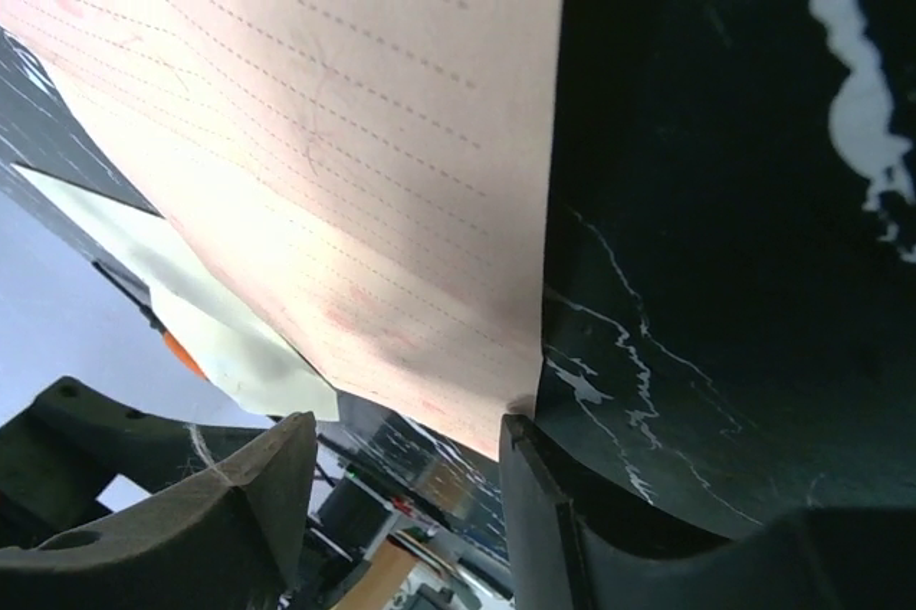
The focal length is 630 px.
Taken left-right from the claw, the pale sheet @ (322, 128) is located 0.9 centimeters to the left.
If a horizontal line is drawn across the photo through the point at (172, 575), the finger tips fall above it.
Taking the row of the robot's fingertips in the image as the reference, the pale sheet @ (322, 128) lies above it.
